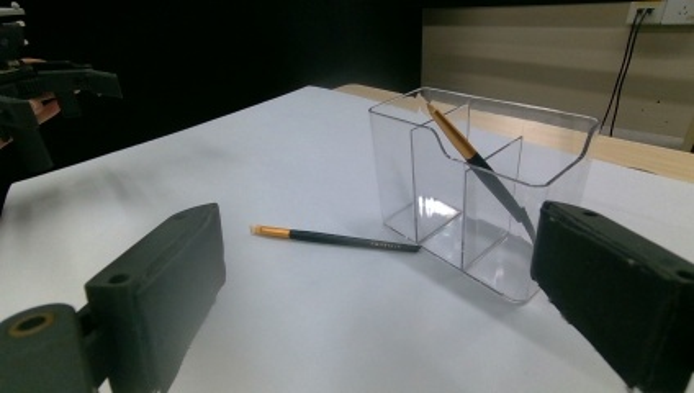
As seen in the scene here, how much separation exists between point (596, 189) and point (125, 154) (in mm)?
587

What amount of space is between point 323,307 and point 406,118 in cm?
15.0

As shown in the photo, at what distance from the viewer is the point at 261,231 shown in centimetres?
30.7

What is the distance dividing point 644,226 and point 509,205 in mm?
147

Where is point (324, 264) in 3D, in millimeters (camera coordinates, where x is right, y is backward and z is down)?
(-16, -268, 52)

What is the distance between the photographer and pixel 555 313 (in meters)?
0.205

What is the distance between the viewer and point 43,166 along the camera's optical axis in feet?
1.306

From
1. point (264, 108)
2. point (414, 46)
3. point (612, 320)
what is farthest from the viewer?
point (414, 46)

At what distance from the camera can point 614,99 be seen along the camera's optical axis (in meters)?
1.218

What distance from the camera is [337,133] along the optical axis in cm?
47.7

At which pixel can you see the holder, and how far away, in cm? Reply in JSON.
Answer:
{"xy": [482, 179], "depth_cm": 19.1}

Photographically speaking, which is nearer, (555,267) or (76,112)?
(555,267)

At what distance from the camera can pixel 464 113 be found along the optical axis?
0.245m

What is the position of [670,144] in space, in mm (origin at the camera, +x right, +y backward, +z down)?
(1072, -1169, -167)

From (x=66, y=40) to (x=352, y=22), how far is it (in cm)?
74.2

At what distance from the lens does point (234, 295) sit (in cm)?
25.4

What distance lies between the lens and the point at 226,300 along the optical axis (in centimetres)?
25.1

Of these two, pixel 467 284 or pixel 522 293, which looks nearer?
pixel 522 293
